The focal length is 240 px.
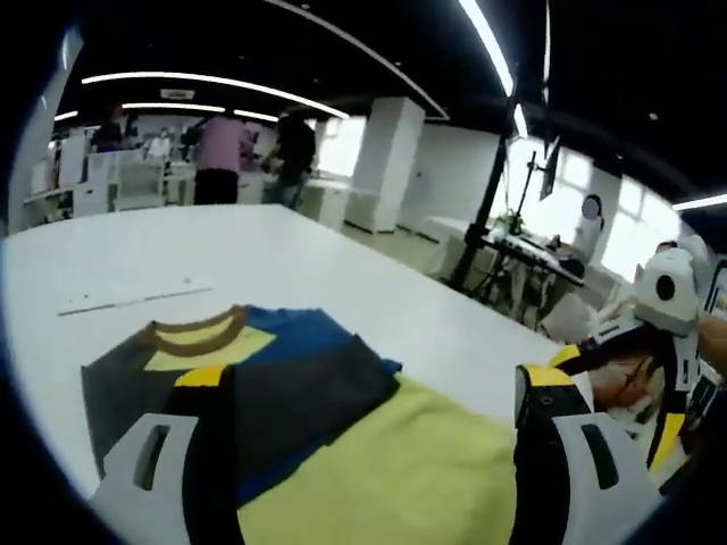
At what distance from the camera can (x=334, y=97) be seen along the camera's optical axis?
14.271 ft

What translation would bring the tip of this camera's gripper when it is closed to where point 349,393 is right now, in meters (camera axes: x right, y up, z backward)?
(-0.020, -0.068, -0.079)

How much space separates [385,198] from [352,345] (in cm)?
425.1

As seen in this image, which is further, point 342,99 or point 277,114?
point 277,114

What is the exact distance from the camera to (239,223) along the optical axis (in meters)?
0.618

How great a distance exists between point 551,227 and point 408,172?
2.933m

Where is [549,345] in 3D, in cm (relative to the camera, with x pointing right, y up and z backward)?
(35.9, -16.1, -37.8)

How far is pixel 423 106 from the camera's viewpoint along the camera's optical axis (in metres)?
3.993

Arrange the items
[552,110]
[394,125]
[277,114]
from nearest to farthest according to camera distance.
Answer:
[552,110] → [394,125] → [277,114]

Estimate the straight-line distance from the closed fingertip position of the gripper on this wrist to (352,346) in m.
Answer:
0.148

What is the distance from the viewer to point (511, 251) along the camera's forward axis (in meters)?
0.542

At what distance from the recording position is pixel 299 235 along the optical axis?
2.102 feet

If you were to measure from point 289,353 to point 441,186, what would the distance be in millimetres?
4996

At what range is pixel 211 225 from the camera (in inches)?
21.44

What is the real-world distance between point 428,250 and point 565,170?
303.8 cm

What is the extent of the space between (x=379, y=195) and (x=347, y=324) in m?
3.895

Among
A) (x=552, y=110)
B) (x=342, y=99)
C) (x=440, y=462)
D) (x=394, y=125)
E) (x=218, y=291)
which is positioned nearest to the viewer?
(x=440, y=462)

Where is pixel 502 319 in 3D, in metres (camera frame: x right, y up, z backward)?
(0.272, -0.112, -0.450)

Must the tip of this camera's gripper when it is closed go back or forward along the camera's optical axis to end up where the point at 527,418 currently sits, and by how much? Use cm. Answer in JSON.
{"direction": "back", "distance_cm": 6.5}

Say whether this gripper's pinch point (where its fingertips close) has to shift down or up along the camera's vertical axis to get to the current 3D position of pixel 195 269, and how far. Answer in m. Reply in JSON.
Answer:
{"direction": "up", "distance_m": 0.045}

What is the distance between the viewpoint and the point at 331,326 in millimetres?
302

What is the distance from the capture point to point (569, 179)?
3.002 meters

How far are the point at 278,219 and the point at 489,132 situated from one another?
478.9 cm

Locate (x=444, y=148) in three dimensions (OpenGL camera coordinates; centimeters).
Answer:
(149.2, 249.7, -449.8)

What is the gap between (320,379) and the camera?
0.699ft

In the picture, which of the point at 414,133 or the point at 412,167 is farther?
the point at 412,167
